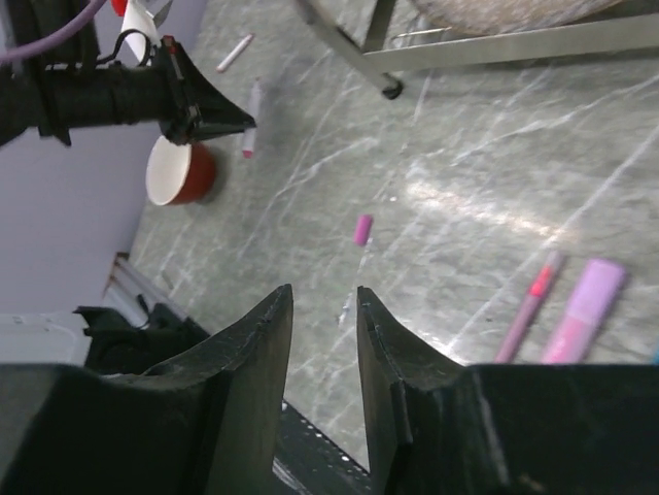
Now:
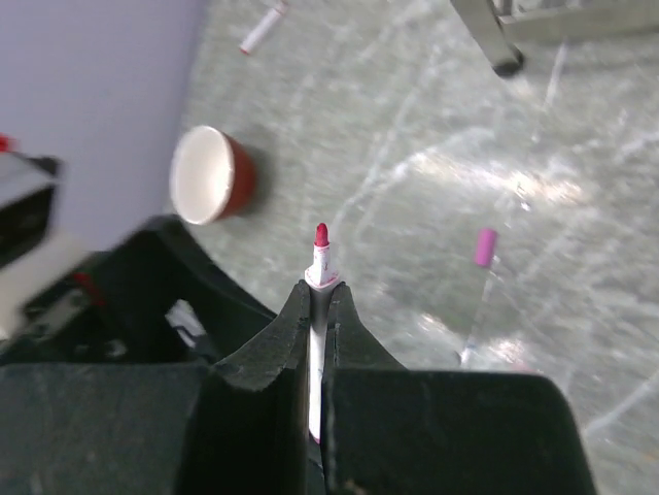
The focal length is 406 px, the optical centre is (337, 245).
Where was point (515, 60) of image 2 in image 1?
[394, 87]
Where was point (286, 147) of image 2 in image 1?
[240, 149]
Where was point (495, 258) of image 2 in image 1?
[370, 239]
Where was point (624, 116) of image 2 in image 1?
[461, 132]
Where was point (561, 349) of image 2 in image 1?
[405, 311]
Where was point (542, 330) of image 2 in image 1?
[394, 296]
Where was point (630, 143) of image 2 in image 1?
[463, 152]
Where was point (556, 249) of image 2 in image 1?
[409, 232]
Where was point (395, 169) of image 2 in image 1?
[312, 168]
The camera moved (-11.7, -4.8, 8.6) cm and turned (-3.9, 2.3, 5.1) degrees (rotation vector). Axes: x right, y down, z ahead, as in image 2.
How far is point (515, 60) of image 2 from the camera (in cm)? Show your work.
Same point in image 1: (394, 87)
Lens distortion: small
Without the rotation = (394, 87) rotated by (3.9, -2.3, -5.1) degrees = (363, 51)
Disparity in x = 363 − 515 = -152 px
Pixels from centre = 363 − 337 = 26 px
Depth = (focal length × move right − pixels from centre × move ahead) / disparity = (406 × (-11.7) − 26 × 8.6) / (-152) = (-4750.2 − 223.6) / (-152) = -4973.8 / (-152) = 32.7 cm
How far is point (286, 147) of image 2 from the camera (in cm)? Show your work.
Same point in image 1: (240, 149)
Lens distortion: small
Without the rotation = (240, 149) rotated by (3.9, -2.3, -5.1) degrees = (211, 128)
Disparity in x = 211 − 286 = -75 px
Pixels from centre = 211 − 337 = -126 px
Depth = (focal length × move right − pixels from centre × move ahead) / disparity = (406 × (-11.7) − (-126) × 8.6) / (-75) = (-4750.2 − (-1083.6)) / (-75) = -3666.6 / (-75) = 48.9 cm
